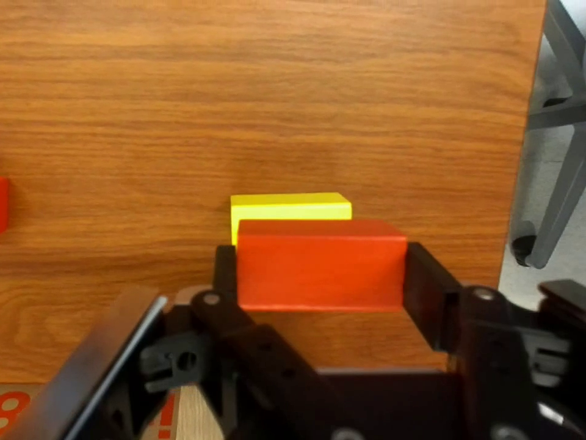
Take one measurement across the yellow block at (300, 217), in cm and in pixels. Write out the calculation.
Physical span ≈ 5.9 cm
Endpoints: (230, 220), (352, 215)
Span in pixels = √((352 - 230)² + (220 - 215)²) = 122 px
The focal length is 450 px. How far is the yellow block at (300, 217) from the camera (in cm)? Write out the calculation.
Depth = focal length × physical span / span in pixels = 450 × 5.9 / 122 = 21.8 cm
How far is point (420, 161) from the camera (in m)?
0.251
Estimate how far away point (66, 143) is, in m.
0.242
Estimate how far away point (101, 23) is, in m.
0.229
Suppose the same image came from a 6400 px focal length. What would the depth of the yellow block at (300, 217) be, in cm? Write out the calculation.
Depth = focal length × physical span / span in pixels = 6400 × 5.9 / 122 = 309.5 cm
